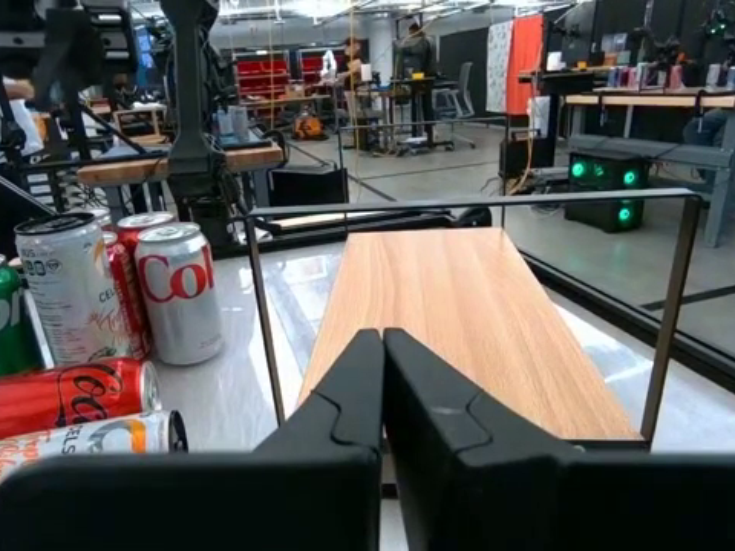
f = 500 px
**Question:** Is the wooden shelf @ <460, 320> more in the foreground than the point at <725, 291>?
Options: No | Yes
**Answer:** Yes

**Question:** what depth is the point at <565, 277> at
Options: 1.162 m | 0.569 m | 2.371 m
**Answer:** 0.569 m

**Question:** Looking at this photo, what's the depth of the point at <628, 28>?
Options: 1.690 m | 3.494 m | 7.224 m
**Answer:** 3.494 m

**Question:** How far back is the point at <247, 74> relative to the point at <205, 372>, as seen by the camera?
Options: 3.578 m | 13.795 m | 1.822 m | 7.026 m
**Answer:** 3.578 m

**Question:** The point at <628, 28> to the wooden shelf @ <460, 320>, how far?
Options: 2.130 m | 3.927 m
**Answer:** 3.927 m

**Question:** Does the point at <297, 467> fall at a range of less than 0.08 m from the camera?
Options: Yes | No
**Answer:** Yes

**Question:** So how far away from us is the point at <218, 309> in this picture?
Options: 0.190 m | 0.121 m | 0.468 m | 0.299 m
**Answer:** 0.468 m

